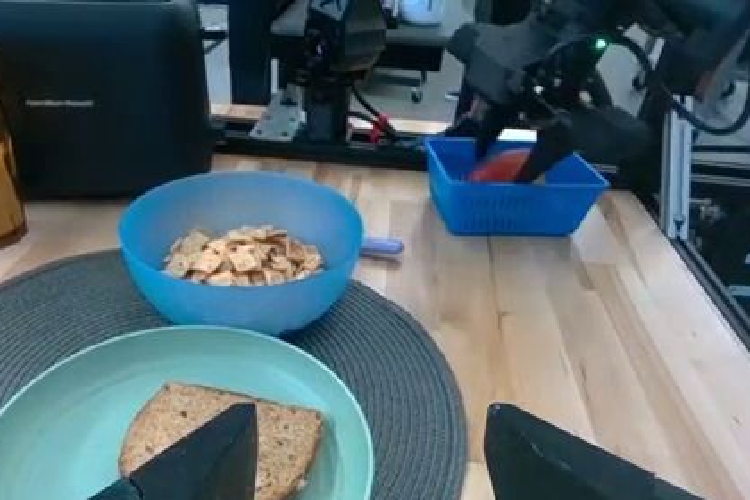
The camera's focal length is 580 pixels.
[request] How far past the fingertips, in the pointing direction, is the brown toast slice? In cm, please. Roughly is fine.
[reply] 20
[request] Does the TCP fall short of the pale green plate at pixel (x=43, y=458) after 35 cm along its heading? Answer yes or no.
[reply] no
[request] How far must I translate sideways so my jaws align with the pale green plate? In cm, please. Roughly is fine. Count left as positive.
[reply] +16
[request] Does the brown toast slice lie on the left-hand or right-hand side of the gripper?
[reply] left
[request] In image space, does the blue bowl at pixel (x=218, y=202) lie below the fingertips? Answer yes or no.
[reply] no
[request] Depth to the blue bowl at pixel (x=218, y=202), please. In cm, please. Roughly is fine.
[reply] 48
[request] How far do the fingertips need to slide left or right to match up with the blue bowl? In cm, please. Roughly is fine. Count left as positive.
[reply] +10
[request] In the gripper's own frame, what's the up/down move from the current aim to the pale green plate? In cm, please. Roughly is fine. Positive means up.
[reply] -11
